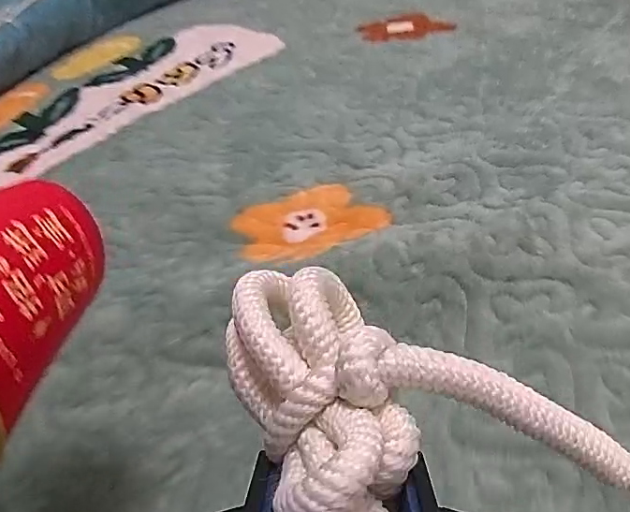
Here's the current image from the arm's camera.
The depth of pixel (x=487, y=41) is 44.4 centimetres.
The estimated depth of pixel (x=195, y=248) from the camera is 32.6 centimetres.
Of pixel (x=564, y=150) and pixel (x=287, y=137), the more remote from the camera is pixel (x=287, y=137).
